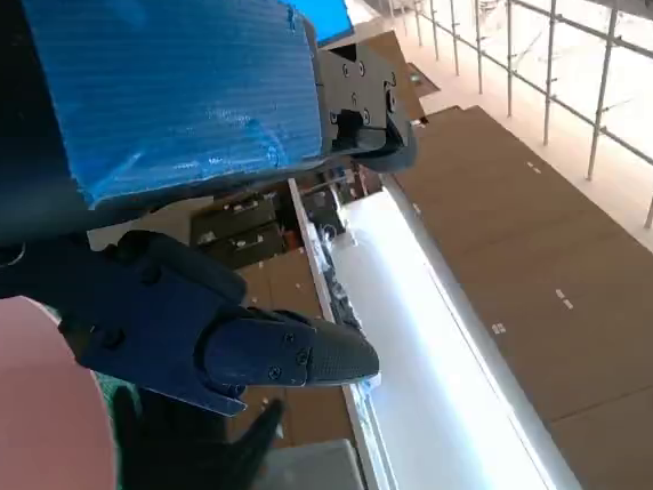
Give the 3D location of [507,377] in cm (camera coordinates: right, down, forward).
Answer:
(79.4, 58.1, 194.2)

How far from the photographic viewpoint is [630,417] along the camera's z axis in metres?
1.641

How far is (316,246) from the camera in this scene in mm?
2968

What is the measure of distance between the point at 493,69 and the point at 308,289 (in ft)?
9.202

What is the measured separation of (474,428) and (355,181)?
2010 millimetres

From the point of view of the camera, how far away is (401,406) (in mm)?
2230

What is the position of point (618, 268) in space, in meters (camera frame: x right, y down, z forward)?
(1.383, 0.114, 2.090)

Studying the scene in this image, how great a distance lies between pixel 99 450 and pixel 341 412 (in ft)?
5.936

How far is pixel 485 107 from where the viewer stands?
3.740 m

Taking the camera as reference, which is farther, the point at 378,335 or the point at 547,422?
the point at 378,335

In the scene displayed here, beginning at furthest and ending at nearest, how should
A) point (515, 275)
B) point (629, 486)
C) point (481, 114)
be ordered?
point (481, 114) → point (515, 275) → point (629, 486)

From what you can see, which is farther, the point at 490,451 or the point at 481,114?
the point at 481,114

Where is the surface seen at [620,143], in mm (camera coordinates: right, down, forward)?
(1882, -651, 2828)

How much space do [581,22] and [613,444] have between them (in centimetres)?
276.6

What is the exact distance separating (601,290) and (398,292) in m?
1.069

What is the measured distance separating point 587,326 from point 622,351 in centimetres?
16.6

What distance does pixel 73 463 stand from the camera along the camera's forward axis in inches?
12.08

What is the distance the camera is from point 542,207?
2501 millimetres

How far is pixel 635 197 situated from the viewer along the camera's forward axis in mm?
2663

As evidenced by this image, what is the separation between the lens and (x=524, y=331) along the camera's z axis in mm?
2015

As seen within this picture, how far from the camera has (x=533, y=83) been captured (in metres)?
3.464

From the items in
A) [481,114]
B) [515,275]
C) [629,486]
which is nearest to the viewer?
[629,486]

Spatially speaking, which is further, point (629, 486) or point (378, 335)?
point (378, 335)
